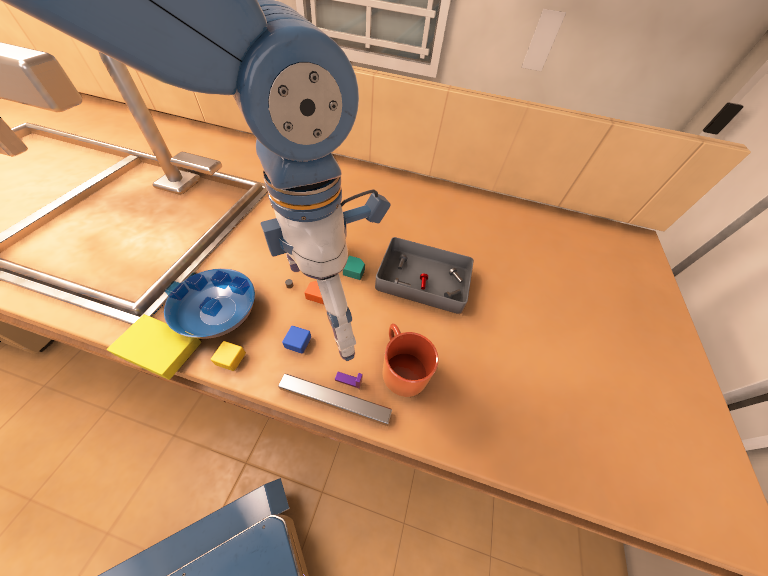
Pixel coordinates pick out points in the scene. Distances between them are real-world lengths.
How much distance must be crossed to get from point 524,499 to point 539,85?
1822mm

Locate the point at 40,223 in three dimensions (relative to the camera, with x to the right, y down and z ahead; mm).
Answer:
(-816, -153, 706)

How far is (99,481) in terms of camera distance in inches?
45.56

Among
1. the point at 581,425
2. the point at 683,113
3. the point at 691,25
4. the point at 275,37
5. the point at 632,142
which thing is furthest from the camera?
the point at 683,113

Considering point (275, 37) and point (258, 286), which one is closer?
point (275, 37)

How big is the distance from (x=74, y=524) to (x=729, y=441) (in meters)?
1.915

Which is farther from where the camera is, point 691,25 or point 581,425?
point 691,25

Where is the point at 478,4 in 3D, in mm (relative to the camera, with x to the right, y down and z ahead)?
(435, -1305, 1367)

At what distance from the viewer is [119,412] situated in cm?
130.8

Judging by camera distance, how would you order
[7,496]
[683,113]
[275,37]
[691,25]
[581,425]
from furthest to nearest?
[683,113] > [691,25] > [7,496] > [581,425] > [275,37]

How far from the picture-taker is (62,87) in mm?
523

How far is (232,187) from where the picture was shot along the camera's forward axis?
0.856 m

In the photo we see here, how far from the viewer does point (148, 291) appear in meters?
0.594

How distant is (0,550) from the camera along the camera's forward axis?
1.022m

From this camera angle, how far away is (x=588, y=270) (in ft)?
2.514

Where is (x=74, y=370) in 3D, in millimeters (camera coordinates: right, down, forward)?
(-1459, 389, 1400)

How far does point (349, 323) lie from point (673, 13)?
1.926 metres

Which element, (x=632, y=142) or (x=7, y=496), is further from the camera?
(x=7, y=496)

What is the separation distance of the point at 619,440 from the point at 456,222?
1.942 ft

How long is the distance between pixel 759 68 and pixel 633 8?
538 millimetres

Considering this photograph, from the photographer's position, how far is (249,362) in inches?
21.63

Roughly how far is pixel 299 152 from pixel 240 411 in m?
1.459

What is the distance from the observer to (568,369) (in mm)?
592
